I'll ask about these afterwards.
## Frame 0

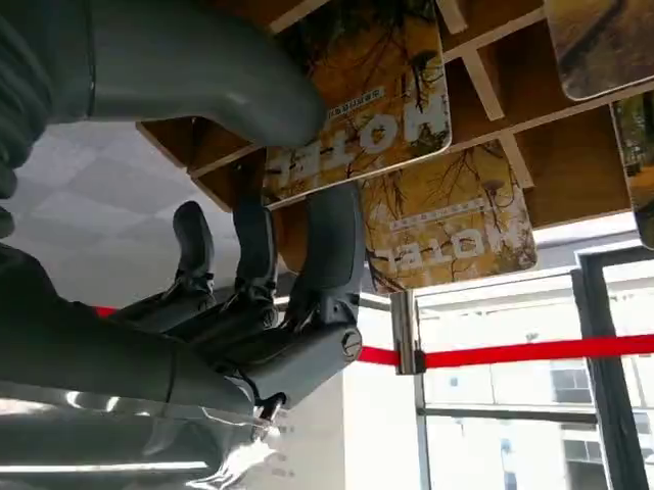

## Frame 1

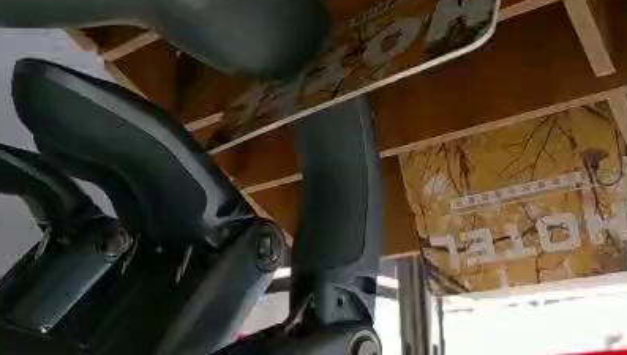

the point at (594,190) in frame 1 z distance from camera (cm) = 12.5
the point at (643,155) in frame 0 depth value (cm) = 10.0
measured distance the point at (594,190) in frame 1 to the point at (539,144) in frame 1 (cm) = 1.3
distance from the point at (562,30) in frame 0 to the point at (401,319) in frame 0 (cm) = 125.4
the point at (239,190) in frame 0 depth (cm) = 14.4
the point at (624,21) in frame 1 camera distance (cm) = 11.0
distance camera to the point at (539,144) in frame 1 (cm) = 12.9
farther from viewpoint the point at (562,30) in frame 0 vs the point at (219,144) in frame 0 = point at (219,144) in frame 0
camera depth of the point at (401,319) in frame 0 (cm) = 129.0
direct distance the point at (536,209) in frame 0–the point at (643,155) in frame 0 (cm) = 2.5
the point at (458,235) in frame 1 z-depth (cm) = 13.8
